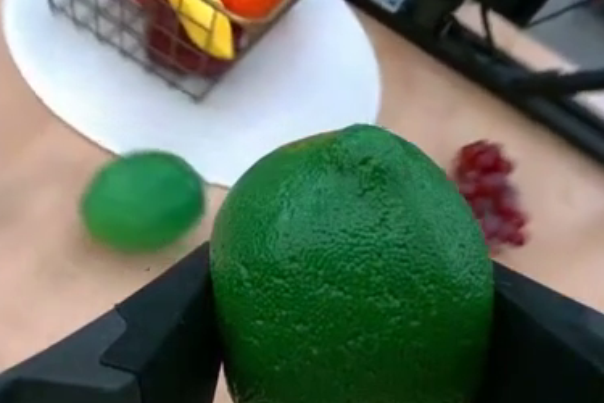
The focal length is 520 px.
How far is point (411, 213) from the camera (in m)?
0.081
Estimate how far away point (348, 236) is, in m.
0.079
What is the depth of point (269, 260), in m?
0.080
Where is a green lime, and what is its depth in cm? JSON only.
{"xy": [351, 286], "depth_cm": 7.7}
